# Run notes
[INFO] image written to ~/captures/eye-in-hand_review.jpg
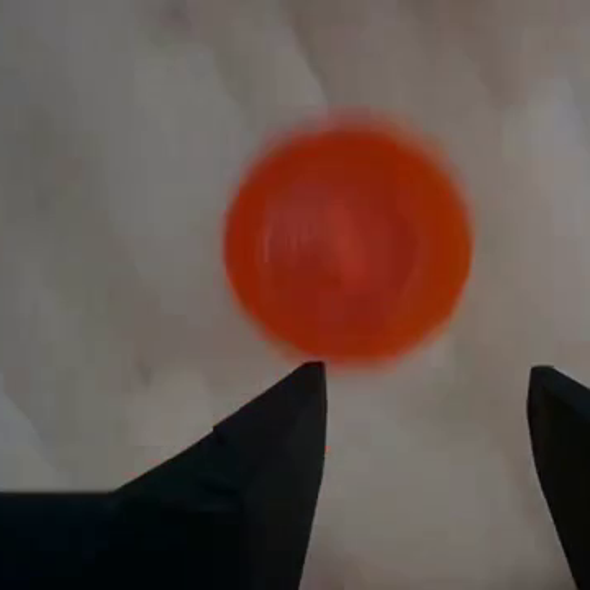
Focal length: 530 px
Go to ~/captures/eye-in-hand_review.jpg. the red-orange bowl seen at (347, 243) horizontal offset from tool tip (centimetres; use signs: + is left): 2.5
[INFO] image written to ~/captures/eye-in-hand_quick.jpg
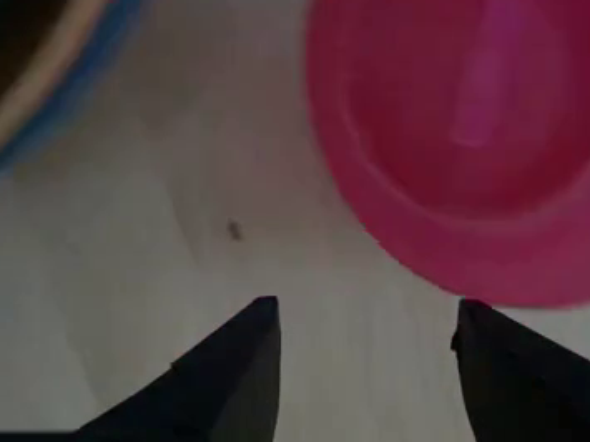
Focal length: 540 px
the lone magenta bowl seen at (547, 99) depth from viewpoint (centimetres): 16.9
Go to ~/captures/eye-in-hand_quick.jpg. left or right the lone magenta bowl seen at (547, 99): right
